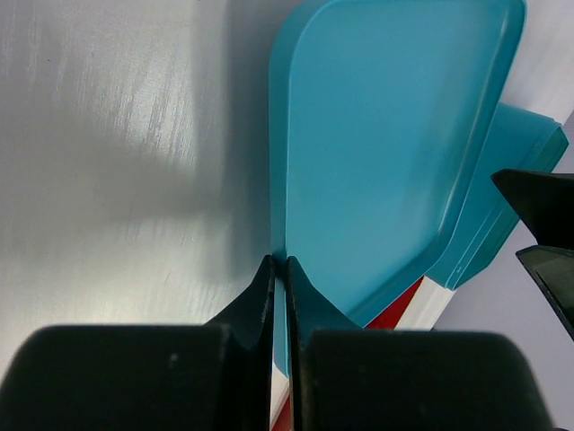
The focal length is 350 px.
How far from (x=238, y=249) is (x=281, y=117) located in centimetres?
8.5

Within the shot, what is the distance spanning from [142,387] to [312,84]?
0.408 ft

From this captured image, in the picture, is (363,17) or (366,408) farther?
(363,17)

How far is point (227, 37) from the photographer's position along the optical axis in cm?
11.8

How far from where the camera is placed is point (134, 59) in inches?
3.99

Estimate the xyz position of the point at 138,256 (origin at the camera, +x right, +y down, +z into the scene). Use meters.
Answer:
(-0.058, 0.016, 0.139)

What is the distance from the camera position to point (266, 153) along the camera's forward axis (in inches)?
6.28

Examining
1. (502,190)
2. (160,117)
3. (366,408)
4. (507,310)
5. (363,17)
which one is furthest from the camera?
(507,310)

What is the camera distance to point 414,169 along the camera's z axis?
233mm

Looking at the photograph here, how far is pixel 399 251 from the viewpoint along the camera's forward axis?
27.1cm

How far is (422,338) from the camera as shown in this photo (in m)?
0.03

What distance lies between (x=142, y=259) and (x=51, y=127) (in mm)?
62

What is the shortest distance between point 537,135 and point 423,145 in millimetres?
153

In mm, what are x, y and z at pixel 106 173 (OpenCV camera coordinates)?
(-58, -13, 113)

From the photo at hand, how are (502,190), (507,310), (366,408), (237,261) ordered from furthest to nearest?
(507,310)
(502,190)
(237,261)
(366,408)

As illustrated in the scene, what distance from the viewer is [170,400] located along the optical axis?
30mm

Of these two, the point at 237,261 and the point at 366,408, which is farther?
the point at 237,261

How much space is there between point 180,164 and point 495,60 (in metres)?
0.23

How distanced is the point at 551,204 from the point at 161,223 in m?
0.29

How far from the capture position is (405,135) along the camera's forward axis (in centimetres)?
20.4

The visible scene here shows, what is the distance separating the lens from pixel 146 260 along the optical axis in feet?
0.47

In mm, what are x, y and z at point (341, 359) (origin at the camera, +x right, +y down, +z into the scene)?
(5, 13, 32)

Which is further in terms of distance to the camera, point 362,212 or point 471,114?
point 471,114
